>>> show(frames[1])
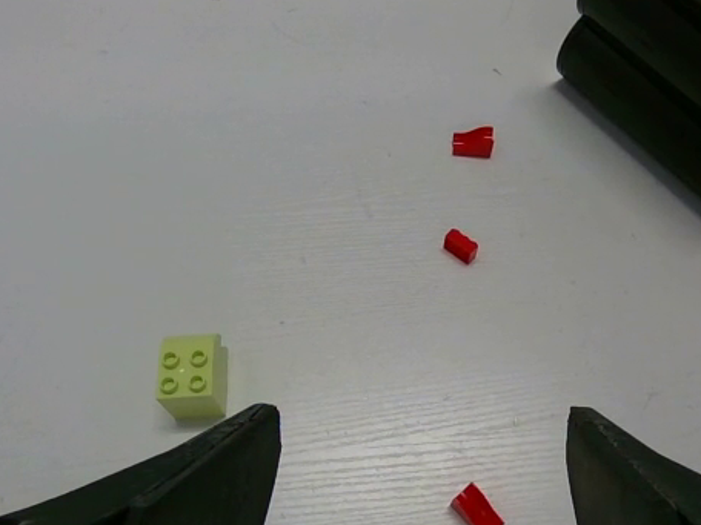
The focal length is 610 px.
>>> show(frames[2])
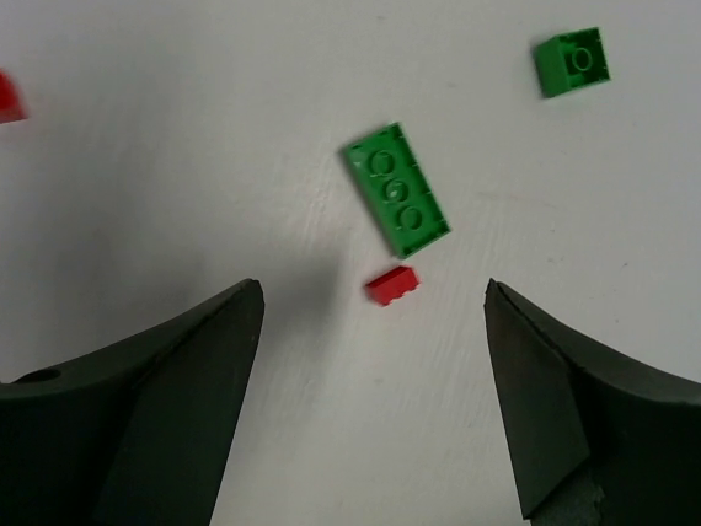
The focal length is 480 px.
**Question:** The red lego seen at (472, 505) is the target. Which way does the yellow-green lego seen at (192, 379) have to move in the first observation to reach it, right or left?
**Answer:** right

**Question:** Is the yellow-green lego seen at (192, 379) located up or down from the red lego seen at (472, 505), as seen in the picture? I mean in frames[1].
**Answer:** up

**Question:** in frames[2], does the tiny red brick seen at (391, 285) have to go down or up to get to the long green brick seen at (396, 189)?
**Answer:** up

